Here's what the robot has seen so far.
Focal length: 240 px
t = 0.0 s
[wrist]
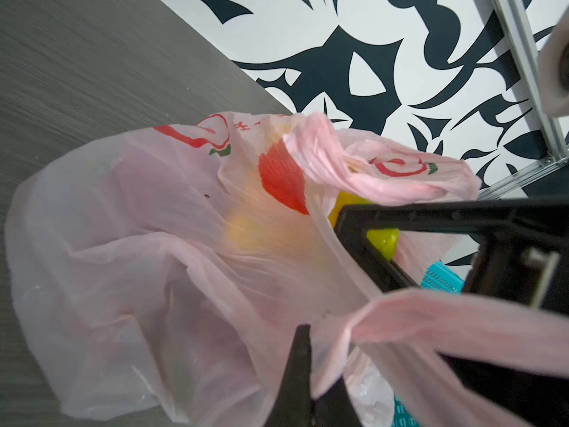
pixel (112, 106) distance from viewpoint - 25.8 centimeters
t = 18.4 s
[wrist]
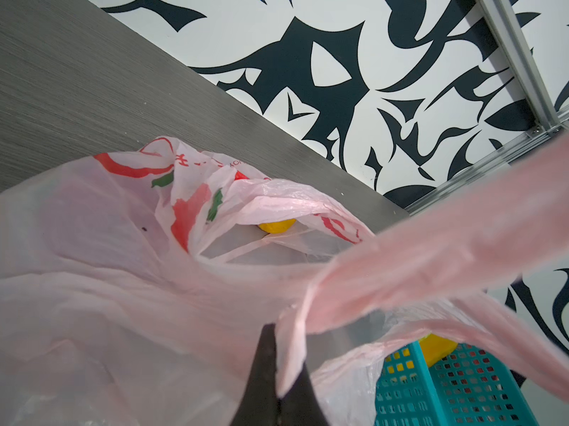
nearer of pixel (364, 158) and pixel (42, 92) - pixel (42, 92)
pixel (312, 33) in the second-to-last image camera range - 45.4 centimeters
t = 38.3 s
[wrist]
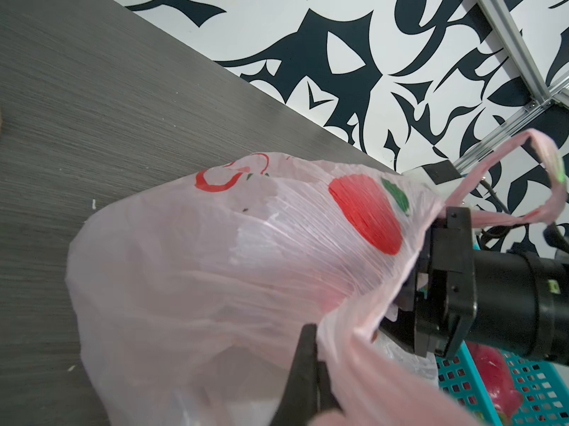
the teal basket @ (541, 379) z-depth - 31.7 centimeters
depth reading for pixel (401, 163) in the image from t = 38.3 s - 78.7 centimeters
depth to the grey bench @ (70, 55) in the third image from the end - 25.5 centimeters
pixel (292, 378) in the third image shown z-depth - 6.9 centimeters
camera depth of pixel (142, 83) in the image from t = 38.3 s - 35.1 centimeters
